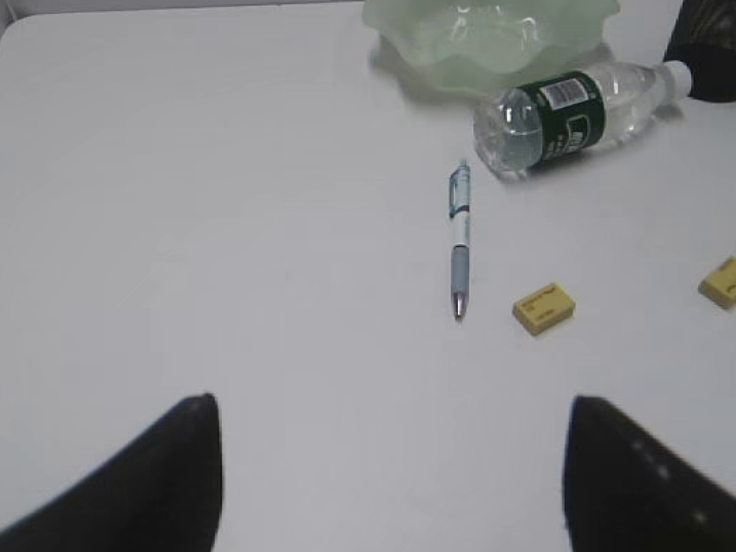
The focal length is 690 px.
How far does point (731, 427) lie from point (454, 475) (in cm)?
15.4

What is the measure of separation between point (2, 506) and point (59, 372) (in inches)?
3.12

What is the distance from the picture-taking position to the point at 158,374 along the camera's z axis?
40.6 cm

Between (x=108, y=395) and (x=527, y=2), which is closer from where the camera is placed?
(x=108, y=395)

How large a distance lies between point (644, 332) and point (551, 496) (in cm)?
12.6

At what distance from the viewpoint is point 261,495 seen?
35.8 cm

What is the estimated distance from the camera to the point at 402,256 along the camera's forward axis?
0.465m

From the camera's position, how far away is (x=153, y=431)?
0.336ft

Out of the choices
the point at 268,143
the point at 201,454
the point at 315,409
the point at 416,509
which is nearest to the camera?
the point at 201,454

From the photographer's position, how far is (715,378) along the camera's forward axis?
1.305ft

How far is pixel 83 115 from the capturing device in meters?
0.574

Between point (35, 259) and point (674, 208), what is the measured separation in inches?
17.43

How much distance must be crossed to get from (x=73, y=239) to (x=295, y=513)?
0.256 meters

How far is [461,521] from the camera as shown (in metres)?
0.346

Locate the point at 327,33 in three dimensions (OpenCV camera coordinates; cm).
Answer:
(-3.8, -23.2, 65.5)

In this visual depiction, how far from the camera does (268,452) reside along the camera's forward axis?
0.372 meters

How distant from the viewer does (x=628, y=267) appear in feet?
1.491

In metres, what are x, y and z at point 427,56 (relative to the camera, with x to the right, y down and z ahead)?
(0.053, -0.196, 0.614)

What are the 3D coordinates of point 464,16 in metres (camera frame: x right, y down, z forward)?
(0.091, -0.246, 0.649)

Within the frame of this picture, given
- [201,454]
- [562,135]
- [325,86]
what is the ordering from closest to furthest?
[201,454]
[562,135]
[325,86]

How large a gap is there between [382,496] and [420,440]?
3.7cm

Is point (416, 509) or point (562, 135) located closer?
point (416, 509)

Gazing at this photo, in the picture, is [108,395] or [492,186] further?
[492,186]
